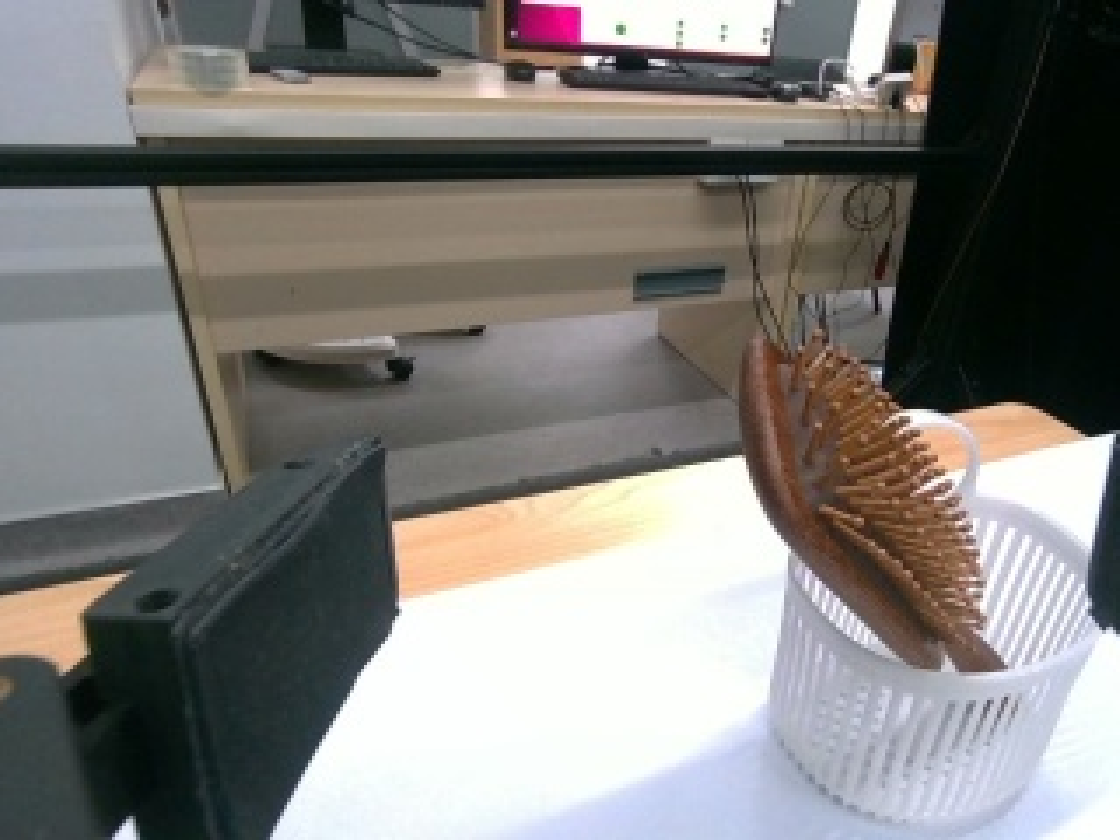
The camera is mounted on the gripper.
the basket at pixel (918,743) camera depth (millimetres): 277
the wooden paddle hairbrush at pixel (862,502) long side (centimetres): 13.6
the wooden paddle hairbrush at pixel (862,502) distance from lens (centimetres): 21.7
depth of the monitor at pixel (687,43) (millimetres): 1674
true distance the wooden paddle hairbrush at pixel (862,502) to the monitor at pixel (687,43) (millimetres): 1691
